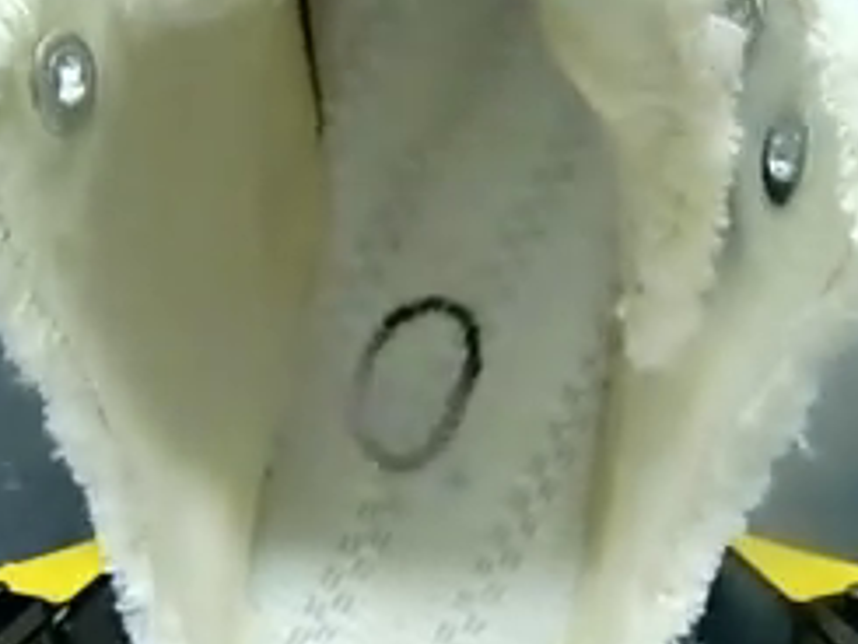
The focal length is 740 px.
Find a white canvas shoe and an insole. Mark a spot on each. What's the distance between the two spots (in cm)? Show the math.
White canvas shoe: pixel (407, 162), depth ≈ 14.6 cm
Insole: pixel (414, 575), depth ≈ 13.1 cm
Gap across the image ≈ 7.9 cm
Depth gap = 14.6 - 13.1 = 1.5 cm
Total distance = sqrt(gap across the image^2 + depth gap^2) = sqrt(7.9^2 + 1.5^2) = 8.0 cm
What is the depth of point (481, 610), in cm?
13.0
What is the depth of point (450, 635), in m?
0.129
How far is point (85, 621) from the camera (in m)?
0.083
